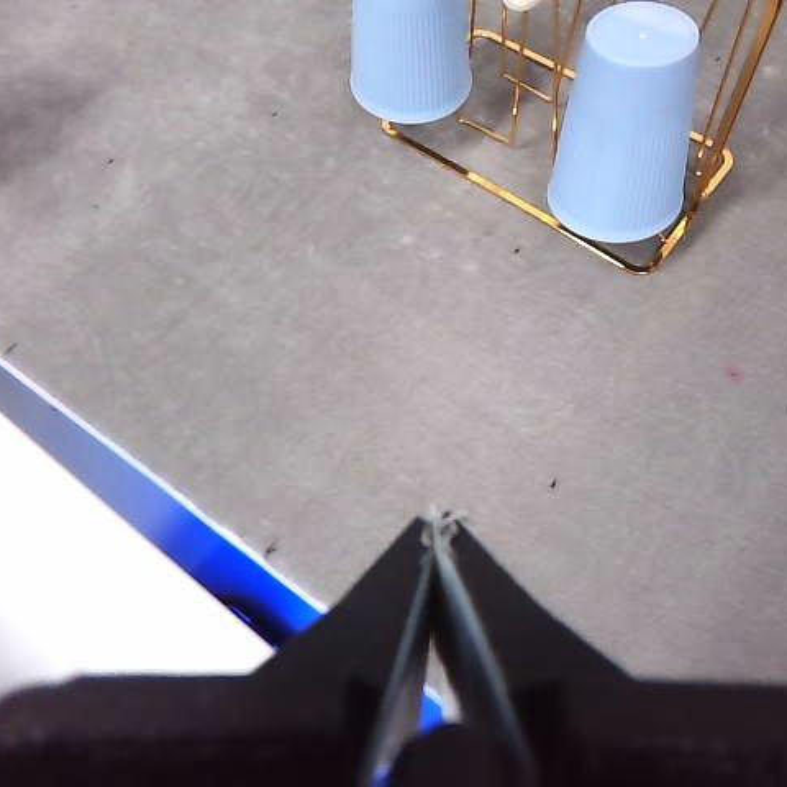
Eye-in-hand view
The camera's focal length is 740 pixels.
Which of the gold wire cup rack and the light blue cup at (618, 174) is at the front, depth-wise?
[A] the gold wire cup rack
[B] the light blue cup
B
